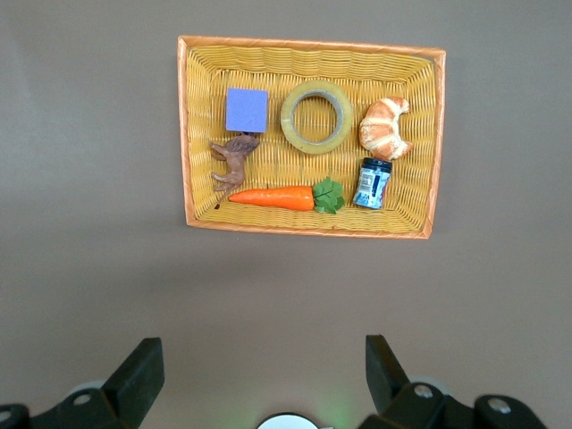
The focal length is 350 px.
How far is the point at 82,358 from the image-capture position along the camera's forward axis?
0.658 metres

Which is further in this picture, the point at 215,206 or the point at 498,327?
the point at 498,327

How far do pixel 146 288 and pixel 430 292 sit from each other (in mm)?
522

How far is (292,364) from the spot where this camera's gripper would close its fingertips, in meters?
0.542

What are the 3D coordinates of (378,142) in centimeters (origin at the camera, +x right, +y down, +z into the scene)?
(14.2, -11.5, 54.2)

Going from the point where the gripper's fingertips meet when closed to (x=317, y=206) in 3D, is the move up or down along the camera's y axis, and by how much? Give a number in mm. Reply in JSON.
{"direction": "up", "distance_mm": 75}

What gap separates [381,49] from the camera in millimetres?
495

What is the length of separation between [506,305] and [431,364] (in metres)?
0.178

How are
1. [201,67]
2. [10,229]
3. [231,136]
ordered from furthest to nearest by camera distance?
[10,229], [231,136], [201,67]

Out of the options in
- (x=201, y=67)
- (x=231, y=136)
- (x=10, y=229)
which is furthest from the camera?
(x=10, y=229)

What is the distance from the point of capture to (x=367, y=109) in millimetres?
566

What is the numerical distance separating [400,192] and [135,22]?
520mm

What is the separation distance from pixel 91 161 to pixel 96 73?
0.478 feet

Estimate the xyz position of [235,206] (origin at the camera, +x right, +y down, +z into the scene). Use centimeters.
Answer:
(-8.8, -1.7, 58.4)

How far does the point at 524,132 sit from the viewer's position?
1.907ft

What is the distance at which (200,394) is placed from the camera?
670mm

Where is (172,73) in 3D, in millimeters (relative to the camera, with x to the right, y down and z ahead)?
(-192, -235, 569)

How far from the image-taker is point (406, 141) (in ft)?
1.826

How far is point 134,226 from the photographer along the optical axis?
613 millimetres

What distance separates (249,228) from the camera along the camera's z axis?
1.798 ft

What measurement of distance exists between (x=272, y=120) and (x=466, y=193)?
0.359 metres

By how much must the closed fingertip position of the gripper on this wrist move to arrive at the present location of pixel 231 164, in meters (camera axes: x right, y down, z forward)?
(-0.080, -0.143, 0.400)

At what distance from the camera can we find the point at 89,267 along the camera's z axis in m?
0.627

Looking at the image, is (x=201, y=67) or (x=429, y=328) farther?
(x=429, y=328)

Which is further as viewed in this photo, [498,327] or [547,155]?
[498,327]

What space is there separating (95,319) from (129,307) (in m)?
0.070

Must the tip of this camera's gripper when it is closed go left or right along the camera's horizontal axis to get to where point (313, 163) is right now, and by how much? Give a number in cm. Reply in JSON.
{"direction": "right", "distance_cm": 5.4}
